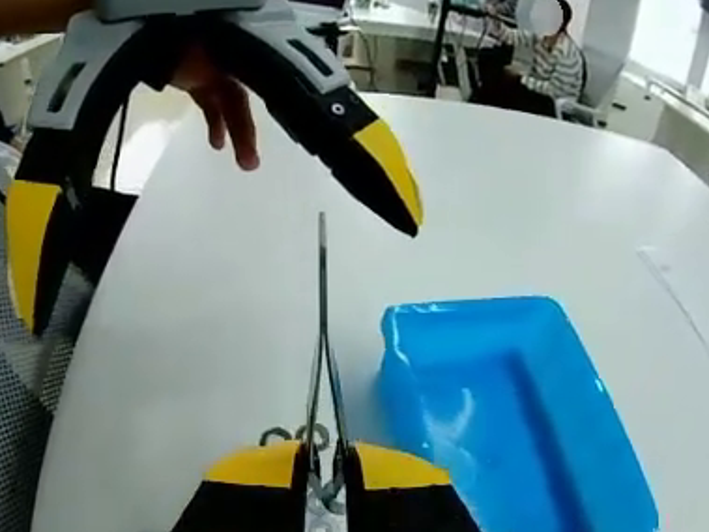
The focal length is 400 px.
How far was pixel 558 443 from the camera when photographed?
207 millimetres

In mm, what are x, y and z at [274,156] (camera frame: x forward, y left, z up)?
(453, 95, 131)

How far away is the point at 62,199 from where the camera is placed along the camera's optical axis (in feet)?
0.339

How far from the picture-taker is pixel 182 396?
0.215m

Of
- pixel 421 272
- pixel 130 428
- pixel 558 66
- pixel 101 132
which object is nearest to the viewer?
pixel 101 132

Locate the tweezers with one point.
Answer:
(320, 315)

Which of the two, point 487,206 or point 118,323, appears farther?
point 487,206

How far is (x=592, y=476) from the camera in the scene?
175 mm

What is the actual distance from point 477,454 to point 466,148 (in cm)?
44.2

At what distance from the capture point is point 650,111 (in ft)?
7.449

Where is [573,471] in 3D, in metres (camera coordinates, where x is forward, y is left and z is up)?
(0.190, -0.135, -0.123)

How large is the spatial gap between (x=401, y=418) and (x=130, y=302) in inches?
8.30

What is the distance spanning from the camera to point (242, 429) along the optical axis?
0.674 feet

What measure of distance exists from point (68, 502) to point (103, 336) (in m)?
0.123

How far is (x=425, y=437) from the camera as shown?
0.164 m

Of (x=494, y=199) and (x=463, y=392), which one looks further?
(x=494, y=199)

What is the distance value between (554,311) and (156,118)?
2.782 metres

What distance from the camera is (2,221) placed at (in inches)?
7.45
